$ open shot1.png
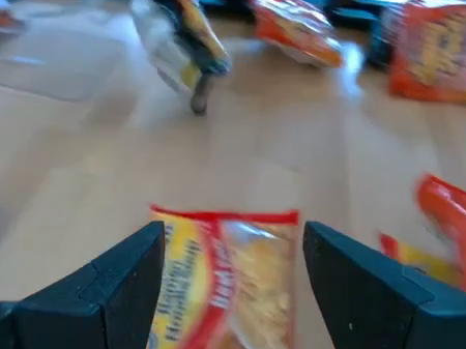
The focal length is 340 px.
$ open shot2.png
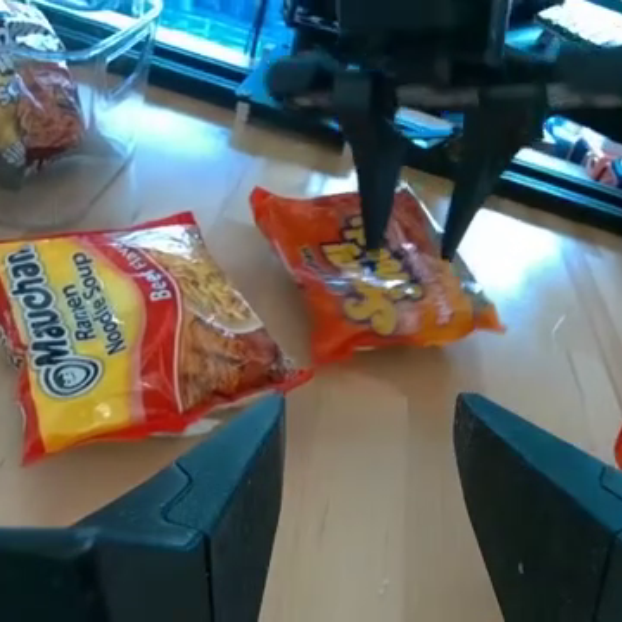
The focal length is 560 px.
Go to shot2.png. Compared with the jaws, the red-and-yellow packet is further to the left in the image.
